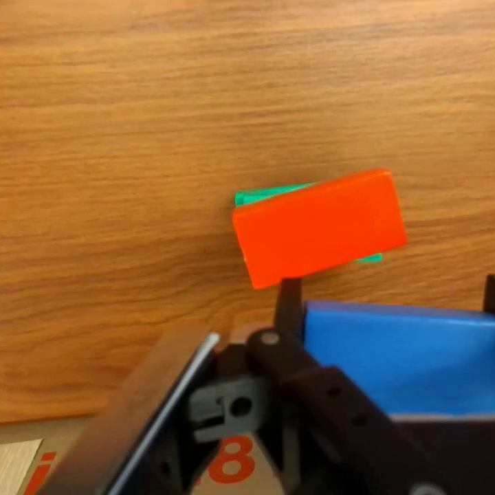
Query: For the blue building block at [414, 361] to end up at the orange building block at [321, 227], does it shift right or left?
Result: Left.
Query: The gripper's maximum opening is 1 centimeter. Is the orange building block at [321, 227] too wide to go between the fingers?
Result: Yes.
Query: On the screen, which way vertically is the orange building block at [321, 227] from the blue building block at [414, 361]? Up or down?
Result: Up.
